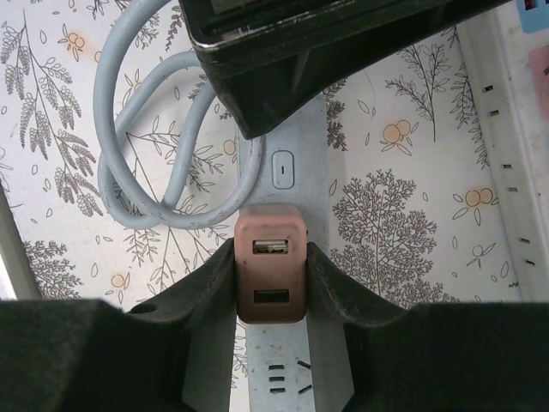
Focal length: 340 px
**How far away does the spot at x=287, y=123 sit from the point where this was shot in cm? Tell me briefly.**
16.0 centimeters.

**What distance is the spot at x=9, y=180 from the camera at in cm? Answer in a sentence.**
That's 18.5 centimeters.

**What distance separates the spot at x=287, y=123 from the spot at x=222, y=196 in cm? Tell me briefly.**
Roughly 5.8 centimeters.

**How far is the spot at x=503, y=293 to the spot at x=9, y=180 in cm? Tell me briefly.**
Roughly 29.3 centimeters in a straight line.

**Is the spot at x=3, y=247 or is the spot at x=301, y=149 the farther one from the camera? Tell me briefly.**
The spot at x=3, y=247.

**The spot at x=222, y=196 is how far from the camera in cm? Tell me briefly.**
19.0 centimeters or so.

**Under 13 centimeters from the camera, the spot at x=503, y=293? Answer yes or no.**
no

